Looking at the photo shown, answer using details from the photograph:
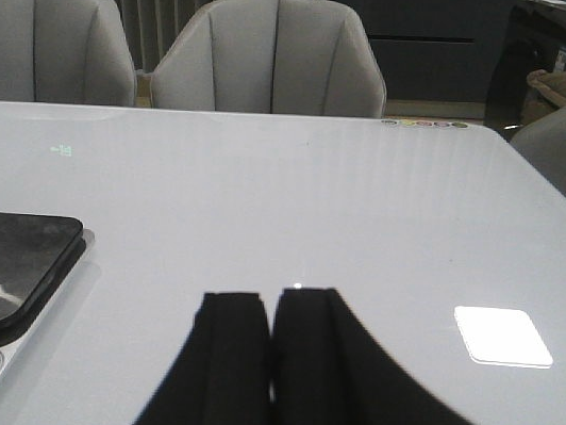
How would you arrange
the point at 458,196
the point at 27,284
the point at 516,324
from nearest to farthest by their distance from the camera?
the point at 27,284
the point at 516,324
the point at 458,196

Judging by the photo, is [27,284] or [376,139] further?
[376,139]

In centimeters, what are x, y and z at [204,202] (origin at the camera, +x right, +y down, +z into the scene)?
(-8.7, -1.1, 57.5)

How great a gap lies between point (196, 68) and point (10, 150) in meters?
0.499

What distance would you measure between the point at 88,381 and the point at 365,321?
0.204m

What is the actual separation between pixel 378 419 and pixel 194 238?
17.54 inches

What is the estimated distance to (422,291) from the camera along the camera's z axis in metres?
0.452

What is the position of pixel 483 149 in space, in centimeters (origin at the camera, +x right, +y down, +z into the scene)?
(28.6, -9.0, 76.4)

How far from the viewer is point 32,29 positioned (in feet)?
3.707

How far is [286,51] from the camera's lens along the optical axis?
1124mm

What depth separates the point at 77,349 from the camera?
14.36 inches

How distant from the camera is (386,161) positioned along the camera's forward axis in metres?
0.707

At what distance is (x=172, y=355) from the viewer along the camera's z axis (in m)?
0.368

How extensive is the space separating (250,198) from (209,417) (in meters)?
0.520

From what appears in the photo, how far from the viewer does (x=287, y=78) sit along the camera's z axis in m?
1.133

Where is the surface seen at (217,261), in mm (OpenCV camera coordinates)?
(-59, 44, 474)

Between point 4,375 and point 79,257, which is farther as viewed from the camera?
point 79,257

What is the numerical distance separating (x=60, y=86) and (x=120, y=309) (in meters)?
0.883

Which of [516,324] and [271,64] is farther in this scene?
[271,64]

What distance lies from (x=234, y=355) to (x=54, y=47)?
1.200 meters

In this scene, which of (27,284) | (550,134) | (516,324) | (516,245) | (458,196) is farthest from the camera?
(550,134)

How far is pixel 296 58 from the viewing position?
1117mm

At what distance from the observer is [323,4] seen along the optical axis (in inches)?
44.08
